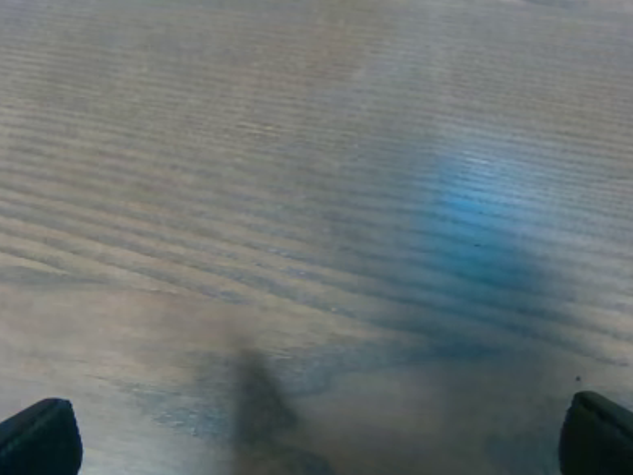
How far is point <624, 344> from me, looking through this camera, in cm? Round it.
18 centimeters
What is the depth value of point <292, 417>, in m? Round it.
0.17 meters
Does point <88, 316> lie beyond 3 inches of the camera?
yep
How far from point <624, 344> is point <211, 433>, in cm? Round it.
14 centimeters
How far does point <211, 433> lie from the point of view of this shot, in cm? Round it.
17 centimeters
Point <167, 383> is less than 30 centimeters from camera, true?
yep
